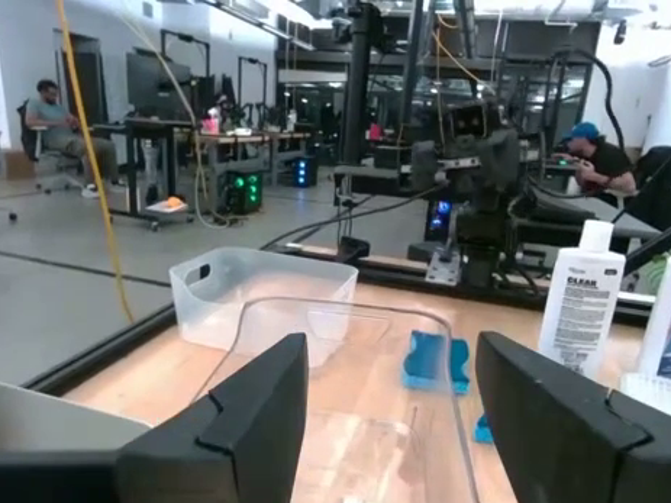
Prompt: Work out the vector from the gripper's fingertips to the wavy blue sponge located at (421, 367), giving x, y, z in mm along the camera axes x right, y forward, z up.
Response: [70, 396, -91]

Prompt: With the camera at the origin and axes x right, y forward, z up, what are the coordinates of the white bottle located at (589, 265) in mm?
Response: [236, 453, -1]

